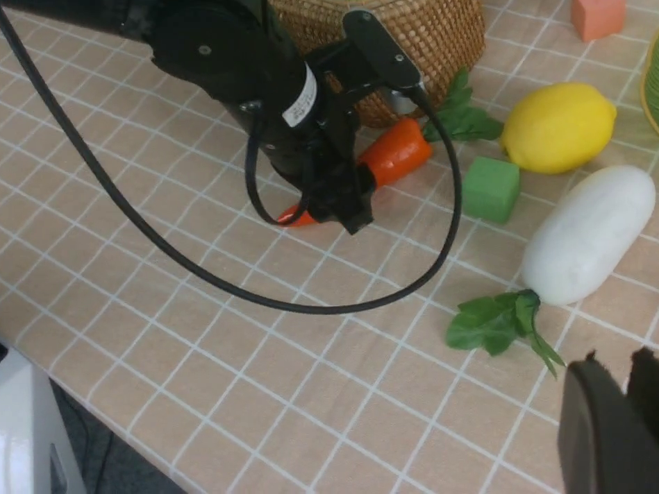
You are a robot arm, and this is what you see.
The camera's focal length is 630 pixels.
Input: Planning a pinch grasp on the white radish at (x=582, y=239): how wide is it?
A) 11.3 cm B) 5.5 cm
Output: B
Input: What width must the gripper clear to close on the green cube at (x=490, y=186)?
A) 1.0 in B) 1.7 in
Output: B
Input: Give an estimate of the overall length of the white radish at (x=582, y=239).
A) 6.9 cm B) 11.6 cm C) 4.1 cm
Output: B
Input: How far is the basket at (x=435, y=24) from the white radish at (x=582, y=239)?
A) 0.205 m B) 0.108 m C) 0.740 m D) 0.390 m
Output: A
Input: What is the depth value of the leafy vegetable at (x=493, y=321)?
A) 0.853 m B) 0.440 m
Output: B
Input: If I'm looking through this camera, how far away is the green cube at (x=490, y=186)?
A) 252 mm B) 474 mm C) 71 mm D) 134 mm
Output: B
